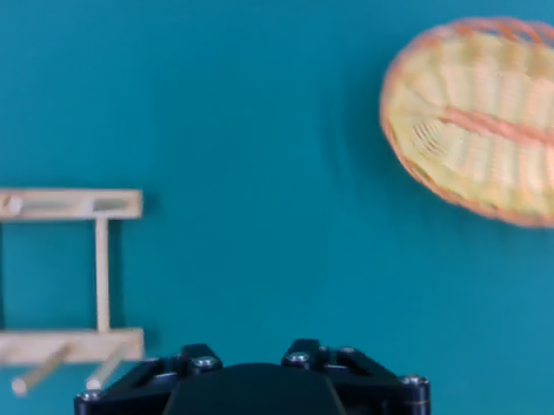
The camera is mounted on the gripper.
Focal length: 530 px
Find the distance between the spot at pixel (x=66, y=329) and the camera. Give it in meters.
0.433 meters from the camera.
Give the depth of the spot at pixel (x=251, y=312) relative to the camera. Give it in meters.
0.442 meters, roughly.
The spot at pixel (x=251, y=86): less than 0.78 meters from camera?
Yes.
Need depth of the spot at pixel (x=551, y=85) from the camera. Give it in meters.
Looks like 0.435 meters.
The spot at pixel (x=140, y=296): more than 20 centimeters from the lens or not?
Yes.
